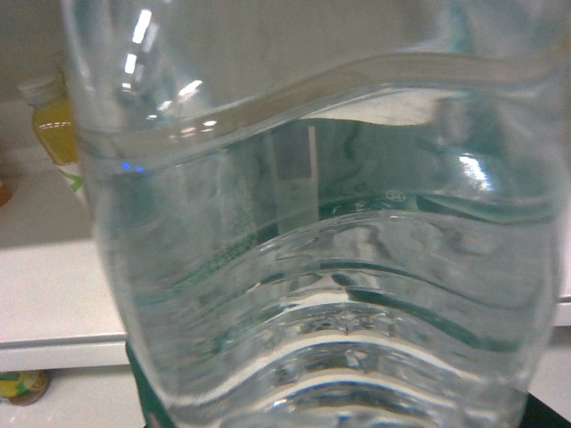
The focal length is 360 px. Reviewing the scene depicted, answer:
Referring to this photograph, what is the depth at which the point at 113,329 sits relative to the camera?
348 mm

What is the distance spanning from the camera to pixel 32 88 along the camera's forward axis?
1.166ft

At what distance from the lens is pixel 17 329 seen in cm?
37.1

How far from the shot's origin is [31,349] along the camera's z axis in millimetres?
349
